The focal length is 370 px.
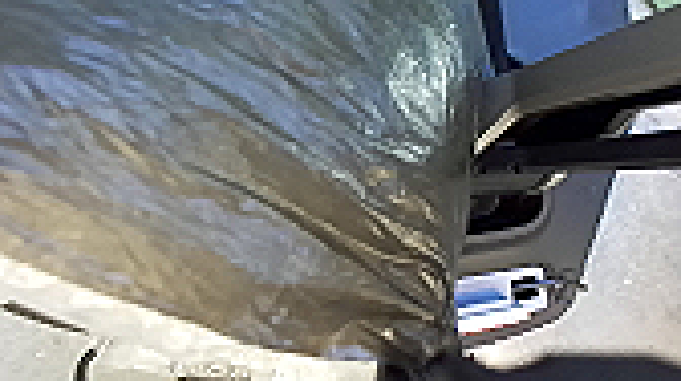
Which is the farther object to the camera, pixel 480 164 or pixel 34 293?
pixel 480 164

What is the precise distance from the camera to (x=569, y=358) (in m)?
0.101

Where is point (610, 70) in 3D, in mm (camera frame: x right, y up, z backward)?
(145, 64, -198)

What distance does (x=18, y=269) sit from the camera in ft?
0.331

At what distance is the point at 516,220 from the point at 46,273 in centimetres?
47.1

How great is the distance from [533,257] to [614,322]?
81.0 cm

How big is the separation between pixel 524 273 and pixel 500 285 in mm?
40

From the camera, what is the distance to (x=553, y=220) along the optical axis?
0.489 meters

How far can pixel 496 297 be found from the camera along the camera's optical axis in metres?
0.451

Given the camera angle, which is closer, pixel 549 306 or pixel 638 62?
pixel 638 62

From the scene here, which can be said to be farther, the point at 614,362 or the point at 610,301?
the point at 610,301

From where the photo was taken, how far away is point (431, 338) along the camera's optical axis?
0.442 ft

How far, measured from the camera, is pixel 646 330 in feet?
3.493

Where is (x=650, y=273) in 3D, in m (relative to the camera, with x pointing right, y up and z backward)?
(0.898, -0.241, -1.063)

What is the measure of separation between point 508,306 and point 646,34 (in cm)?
35.0

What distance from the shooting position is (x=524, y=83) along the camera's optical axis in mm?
249

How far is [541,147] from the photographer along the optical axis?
0.837 ft

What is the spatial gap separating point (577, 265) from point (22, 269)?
0.578 m

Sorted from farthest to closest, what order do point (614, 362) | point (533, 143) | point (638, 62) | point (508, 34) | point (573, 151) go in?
point (508, 34)
point (533, 143)
point (573, 151)
point (638, 62)
point (614, 362)

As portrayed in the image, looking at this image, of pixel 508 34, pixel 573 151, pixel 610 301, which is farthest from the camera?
pixel 610 301

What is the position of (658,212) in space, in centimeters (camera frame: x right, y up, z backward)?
(91.5, -6.5, -105.6)

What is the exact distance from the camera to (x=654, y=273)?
3.500 ft

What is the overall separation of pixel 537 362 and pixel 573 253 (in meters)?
0.474
